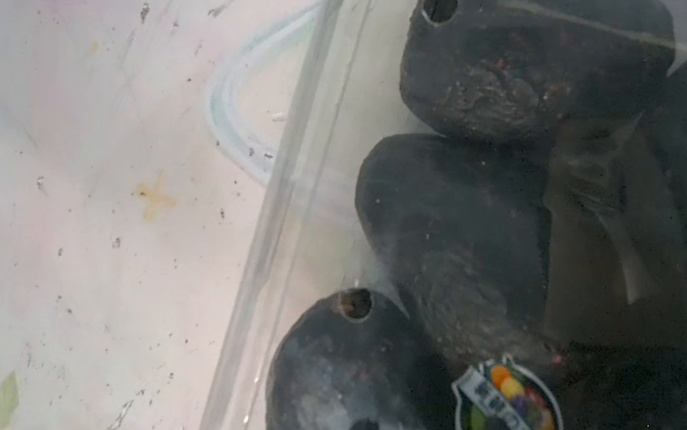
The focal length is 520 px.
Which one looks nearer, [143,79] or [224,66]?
[224,66]

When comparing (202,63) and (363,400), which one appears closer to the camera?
(363,400)

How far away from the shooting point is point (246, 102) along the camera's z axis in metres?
0.242

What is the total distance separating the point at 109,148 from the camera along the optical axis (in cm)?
27.7

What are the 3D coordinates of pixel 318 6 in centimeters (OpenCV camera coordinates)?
(-1.0, -8.6, 22.5)

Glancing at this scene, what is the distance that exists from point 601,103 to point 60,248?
0.270 meters

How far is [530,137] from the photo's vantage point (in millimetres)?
133

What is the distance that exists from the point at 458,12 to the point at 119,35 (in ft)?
0.665

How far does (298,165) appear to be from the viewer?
0.757 ft

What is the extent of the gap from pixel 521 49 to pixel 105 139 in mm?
223

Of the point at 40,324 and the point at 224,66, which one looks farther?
the point at 40,324

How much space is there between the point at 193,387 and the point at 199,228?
6.6 centimetres

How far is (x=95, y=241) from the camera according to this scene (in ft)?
0.924

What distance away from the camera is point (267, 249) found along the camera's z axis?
0.239 metres

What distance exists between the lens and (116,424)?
10.92 inches

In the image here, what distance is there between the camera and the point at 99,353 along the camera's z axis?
0.923 ft

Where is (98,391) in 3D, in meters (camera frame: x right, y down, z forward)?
(-0.115, 0.076, 0.282)
